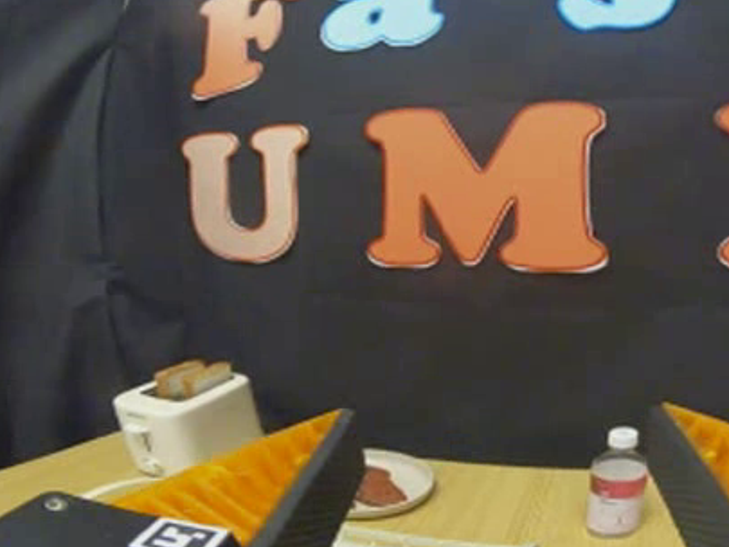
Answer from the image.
Compute the depth of pixel 13,389 in camera coordinates. [cm] 104.9
What is the distance between pixel 476,211 and pixel 287,71, measured point to point, in cm? 42.5
How much distance separates the camera from pixel 105,251, in cm? 117.0
From where the camera sits, does pixel 287,71 lie nearer than pixel 717,364? Answer yes or no. No.
Distance of pixel 440,295 from the lens, in cm? 82.4
